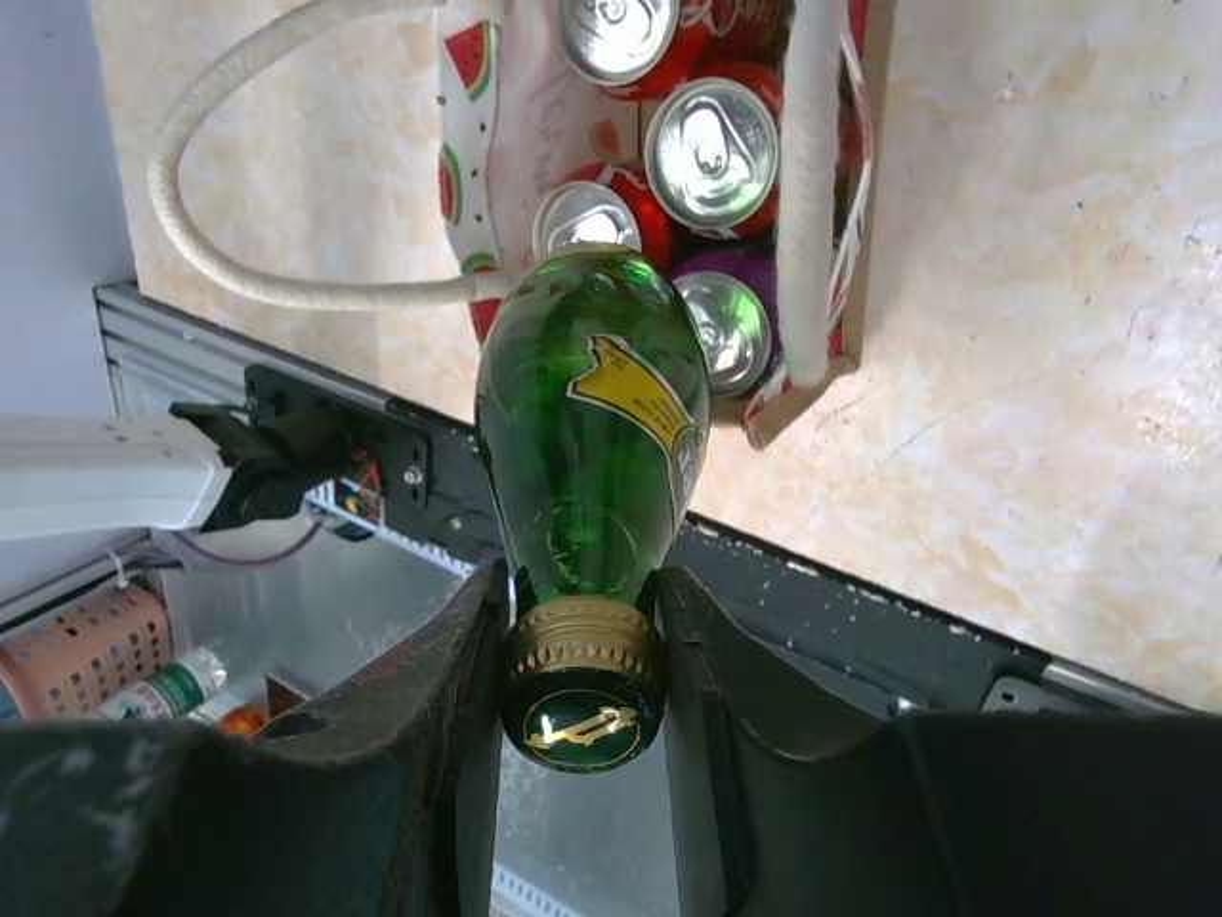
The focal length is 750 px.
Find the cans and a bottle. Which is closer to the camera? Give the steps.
Cans: at (713, 155), depth ~ 28.4 cm
Bottle: at (590, 421), depth ~ 15.0 cm
Depths: 15.0 < 28.4
Closer to the camera: bottle
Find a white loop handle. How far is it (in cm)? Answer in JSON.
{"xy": [266, 287], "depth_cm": 26.8}
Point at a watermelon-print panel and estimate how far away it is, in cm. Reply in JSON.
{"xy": [466, 115], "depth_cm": 30.6}
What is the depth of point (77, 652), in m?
0.788
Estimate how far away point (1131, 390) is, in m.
0.347
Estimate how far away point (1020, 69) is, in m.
0.321
